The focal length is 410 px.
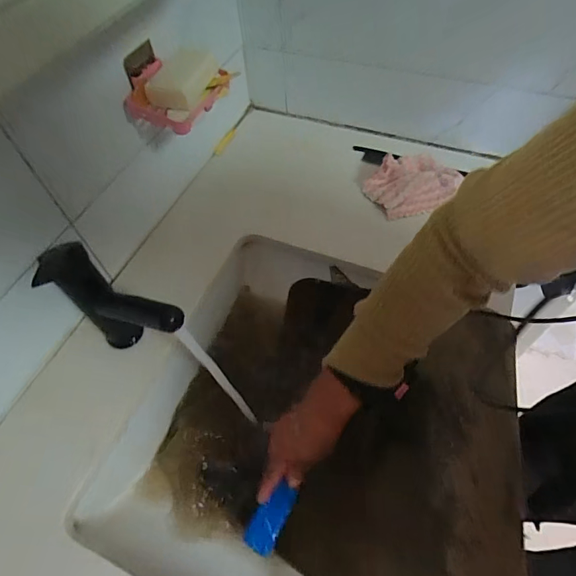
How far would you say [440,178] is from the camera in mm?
634

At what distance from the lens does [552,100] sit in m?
0.588

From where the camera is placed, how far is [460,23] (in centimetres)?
56.8

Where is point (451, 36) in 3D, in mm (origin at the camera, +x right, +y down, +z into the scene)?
(235, -362, 583)

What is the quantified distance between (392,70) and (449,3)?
0.121 m

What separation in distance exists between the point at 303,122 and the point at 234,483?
621 mm

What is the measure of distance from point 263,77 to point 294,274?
0.394 metres

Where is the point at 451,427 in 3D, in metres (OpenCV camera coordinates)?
(0.176, 0.150, 0.437)

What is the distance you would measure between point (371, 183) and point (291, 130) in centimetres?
20.7

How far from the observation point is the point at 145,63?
1.667 ft

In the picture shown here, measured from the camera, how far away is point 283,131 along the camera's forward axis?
2.480ft

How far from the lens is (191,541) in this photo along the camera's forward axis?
47.4 centimetres

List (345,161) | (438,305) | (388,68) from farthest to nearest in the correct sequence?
(345,161) > (388,68) > (438,305)

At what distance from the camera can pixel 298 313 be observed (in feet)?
2.114

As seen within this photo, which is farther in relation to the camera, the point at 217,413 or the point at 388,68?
the point at 388,68

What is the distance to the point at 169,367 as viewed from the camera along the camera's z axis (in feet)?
1.735

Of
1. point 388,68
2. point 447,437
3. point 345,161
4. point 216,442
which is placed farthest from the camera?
point 345,161

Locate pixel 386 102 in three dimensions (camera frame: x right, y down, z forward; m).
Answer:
(0.170, -0.321, 0.703)

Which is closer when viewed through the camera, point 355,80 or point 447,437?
point 447,437

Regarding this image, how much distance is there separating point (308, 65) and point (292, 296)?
40.1 cm

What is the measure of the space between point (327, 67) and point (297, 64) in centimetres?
5.8

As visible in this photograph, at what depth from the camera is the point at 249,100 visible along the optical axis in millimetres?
786
